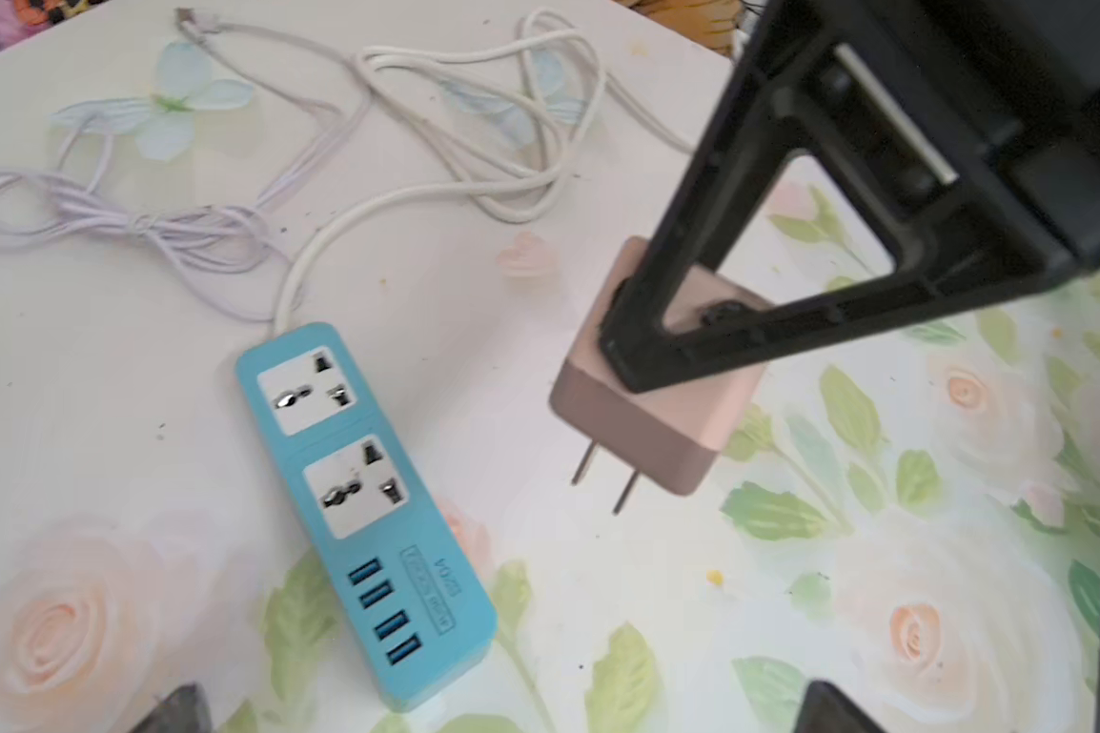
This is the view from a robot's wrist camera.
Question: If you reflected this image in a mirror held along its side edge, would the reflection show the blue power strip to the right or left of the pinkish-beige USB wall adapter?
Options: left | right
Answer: right

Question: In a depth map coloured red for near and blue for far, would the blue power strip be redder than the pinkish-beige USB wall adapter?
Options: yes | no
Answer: no

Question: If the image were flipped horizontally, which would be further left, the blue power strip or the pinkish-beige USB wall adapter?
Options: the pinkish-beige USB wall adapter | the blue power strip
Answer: the pinkish-beige USB wall adapter

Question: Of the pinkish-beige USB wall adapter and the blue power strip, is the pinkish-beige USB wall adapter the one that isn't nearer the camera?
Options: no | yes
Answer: no

